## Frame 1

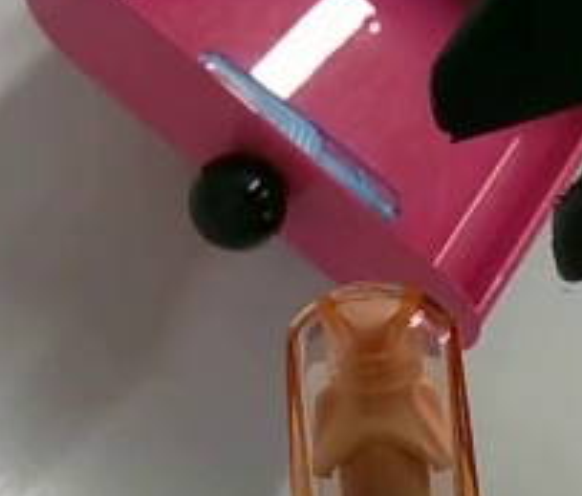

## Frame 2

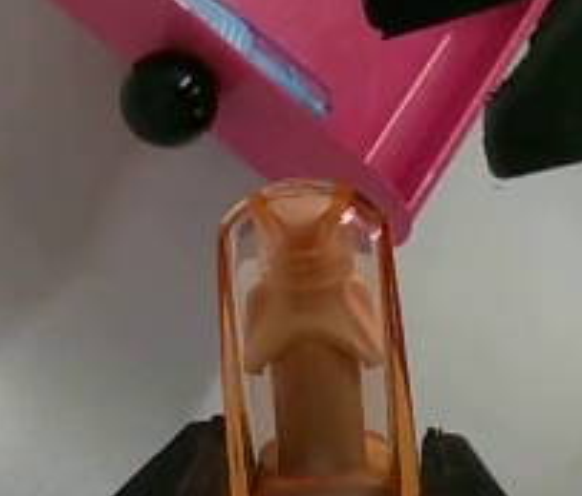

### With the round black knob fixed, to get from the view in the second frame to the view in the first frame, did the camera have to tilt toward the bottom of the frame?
no

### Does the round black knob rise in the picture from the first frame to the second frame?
yes

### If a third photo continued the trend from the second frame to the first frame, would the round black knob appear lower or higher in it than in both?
lower

